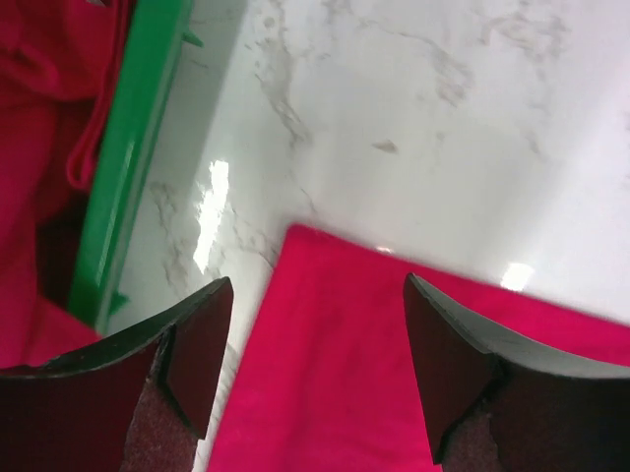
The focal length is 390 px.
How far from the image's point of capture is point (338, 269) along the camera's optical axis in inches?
8.00

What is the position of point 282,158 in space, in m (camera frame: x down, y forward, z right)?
(-0.038, 0.187, -0.019)

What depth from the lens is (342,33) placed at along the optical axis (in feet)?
0.57

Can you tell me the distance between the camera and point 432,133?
18.8cm

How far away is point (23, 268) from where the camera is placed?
4.47 inches

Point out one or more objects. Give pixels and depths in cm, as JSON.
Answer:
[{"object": "rigid green plastic basket", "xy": [129, 188], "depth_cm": 12.7}]

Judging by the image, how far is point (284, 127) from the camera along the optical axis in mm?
183

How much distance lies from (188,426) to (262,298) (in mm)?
109

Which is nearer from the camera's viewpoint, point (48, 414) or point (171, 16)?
point (48, 414)

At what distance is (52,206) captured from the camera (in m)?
0.13

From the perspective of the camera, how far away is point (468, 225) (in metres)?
0.20

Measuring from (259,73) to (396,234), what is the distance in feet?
0.34

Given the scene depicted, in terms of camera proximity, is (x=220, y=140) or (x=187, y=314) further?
(x=220, y=140)

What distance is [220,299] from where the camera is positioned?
13.0 cm

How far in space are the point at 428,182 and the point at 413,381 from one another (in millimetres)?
117

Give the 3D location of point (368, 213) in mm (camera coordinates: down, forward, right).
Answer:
(-12, 197, 25)

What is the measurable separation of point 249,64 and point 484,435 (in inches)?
6.57

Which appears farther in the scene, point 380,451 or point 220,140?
point 380,451
